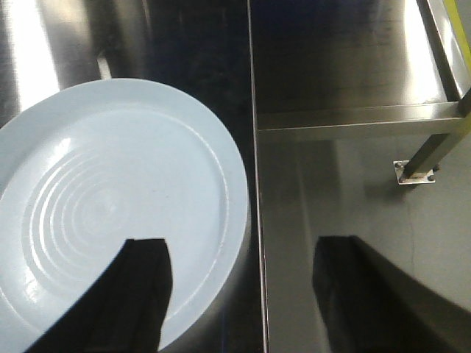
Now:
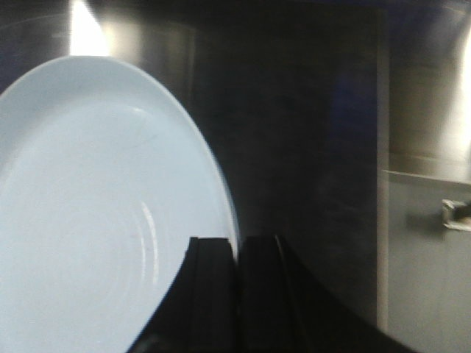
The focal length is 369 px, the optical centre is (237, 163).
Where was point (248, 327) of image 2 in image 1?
on the gripper
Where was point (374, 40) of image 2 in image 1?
out of view
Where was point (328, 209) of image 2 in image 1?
[194, 77]
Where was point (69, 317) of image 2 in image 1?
out of view
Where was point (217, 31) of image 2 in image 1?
out of view
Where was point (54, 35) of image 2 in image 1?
out of view
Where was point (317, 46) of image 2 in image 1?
out of view
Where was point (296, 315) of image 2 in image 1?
on the gripper
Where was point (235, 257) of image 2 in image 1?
on the gripper
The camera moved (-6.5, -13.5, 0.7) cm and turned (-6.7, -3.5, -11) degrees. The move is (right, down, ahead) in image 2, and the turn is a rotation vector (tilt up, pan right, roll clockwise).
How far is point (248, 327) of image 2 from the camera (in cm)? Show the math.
Same point in image 1: it moves with the camera, so can't triangulate
Estimated depth ~ 7.8 cm
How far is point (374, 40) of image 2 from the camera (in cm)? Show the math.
Same point in image 1: out of view, so can't triangulate
Estimated depth ~ 31.7 cm
